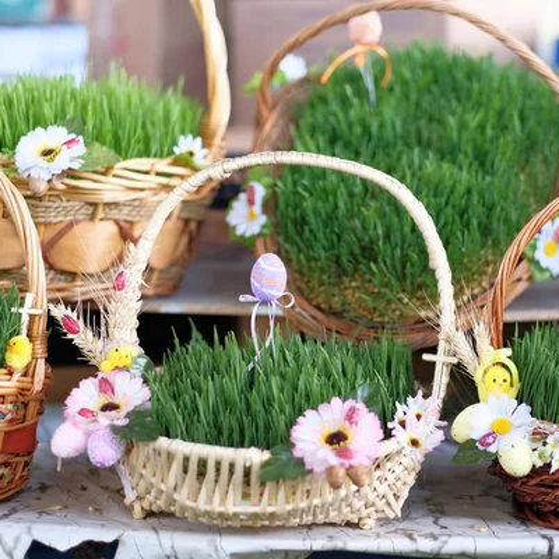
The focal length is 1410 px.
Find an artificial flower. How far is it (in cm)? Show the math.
Pixel: (337, 436)
Opposite edges: (292, 446), (380, 428)
Size in the image = √((380 - 292)² + (446 - 428)²) = 90 px
Physical size ≈ 6.6 cm
Depth = focal length × physical size / size in the image = 1410 × 6.6 / 90 = 103.4 cm
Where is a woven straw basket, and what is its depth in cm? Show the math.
Pixel: (241, 468)
Opposite edges: (241, 524), (366, 167)
Size in the image = √((366 - 241)² + (524 - 167)²) = 378 px
Physical size ≈ 28.5 cm
Depth = focal length × physical size / size in the image = 1410 × 28.5 / 378 = 106.3 cm
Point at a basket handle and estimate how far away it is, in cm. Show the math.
Pixel: (333, 165)
Opposite edges: (176, 187), (450, 271)
Size in the image = √((450 - 176)² + (271 - 187)²) = 287 px
Physical size ≈ 22.5 cm
Depth = focal length × physical size / size in the image = 1410 × 22.5 / 287 = 110.5 cm
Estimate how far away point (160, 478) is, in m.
1.073
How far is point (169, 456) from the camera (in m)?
1.062
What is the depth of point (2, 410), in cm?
110.5
